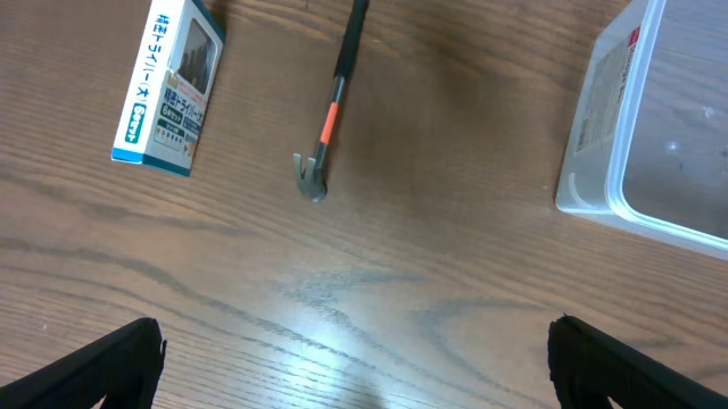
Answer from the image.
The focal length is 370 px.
Gripper needs to face the box @ (183, 39). What's the shift across and up/down? (in millimetres)
131 mm to the left, 64 mm up
Tell me the along-axis distance from the gripper's tips to the box @ (183, 39). (in millimetres)
Roughly 217 mm
